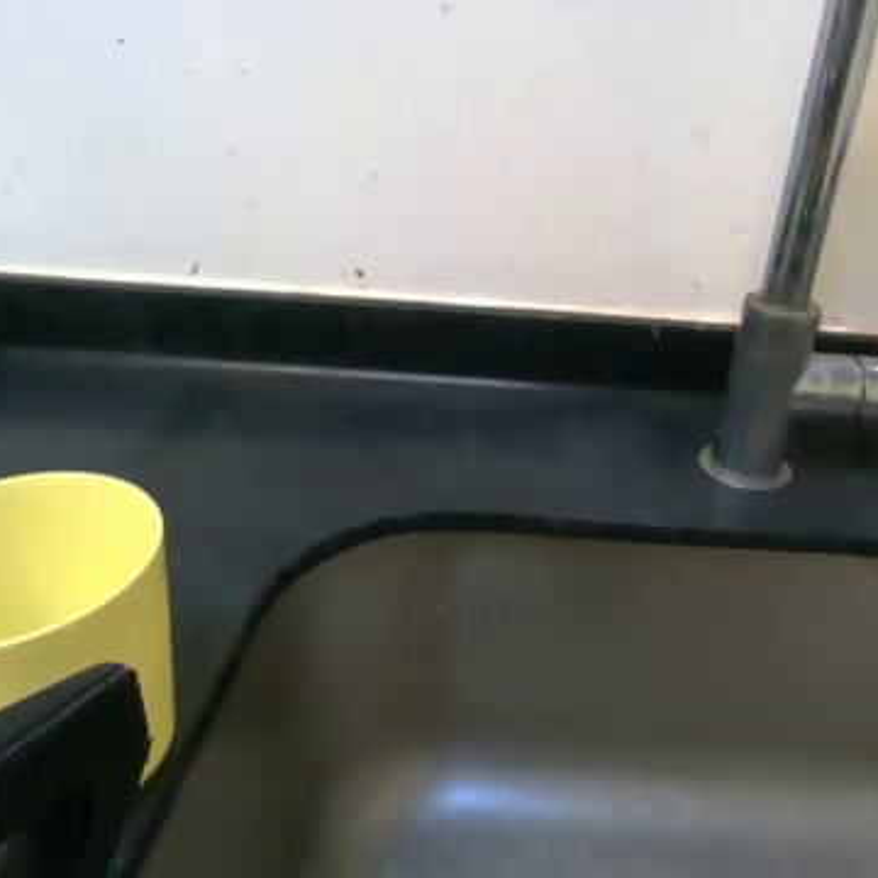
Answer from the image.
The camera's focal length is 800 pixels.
Prompt: If a cloth is pulled across the picture starting from the left edge, which gets covered first: the yellow cup or the faucet?
Response: the yellow cup

Prompt: In a copy of this image mirrored left-to-right, is the faucet to the right or left of the yellow cup?
Response: left

Prompt: Which of the yellow cup or the faucet would a wiper moving downward from the image's top border reach sooner?
Response: the faucet

Prompt: Cropping in from just one edge, from which edge, bottom or top, would the faucet survive longer than the yellow cup?
Response: bottom

